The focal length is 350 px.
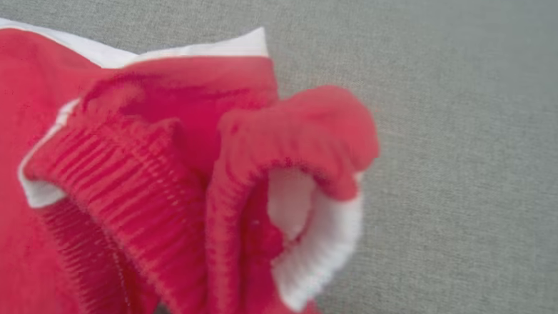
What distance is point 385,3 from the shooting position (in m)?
0.212

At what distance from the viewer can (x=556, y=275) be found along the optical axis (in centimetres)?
16.9

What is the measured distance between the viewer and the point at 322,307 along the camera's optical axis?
0.484 ft

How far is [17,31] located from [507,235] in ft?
0.820

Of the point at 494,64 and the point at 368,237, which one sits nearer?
the point at 368,237

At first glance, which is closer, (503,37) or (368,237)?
(368,237)

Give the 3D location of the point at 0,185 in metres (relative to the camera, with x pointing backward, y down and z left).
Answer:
(-0.133, 0.013, 0.121)

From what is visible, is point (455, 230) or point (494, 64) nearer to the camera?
point (455, 230)

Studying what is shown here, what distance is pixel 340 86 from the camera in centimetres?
18.0

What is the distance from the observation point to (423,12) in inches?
8.39

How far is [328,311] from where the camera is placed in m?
0.148

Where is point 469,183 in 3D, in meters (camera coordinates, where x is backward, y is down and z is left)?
(-0.177, 0.012, -0.086)

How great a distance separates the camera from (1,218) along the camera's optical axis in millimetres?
129

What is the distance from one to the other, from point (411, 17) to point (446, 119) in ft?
0.210

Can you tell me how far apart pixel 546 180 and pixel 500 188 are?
2.4 cm

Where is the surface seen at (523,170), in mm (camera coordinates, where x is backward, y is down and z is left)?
(-184, 6, -113)

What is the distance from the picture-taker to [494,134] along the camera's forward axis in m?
0.189

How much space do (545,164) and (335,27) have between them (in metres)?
0.122

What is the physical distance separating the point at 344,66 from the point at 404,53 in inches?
1.34

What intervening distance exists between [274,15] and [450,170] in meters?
0.119

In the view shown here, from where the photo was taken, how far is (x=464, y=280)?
161 millimetres
